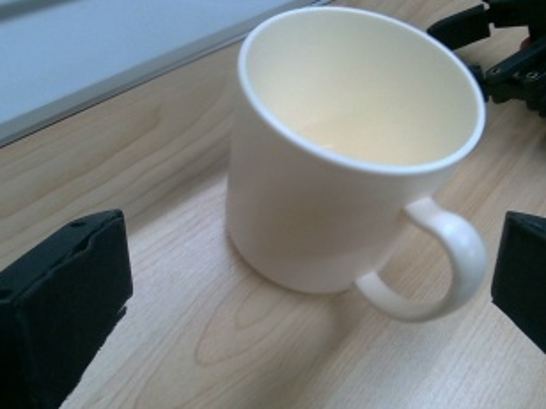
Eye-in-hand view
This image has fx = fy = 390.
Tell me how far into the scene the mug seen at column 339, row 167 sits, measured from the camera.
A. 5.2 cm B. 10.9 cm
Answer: B
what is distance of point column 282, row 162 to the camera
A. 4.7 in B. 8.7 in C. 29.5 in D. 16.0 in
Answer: A
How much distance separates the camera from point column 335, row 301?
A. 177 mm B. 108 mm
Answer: A
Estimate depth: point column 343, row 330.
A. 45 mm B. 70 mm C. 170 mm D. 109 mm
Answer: C
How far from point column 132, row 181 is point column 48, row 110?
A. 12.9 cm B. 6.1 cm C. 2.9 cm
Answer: B
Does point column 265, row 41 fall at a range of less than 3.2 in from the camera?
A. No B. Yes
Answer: A
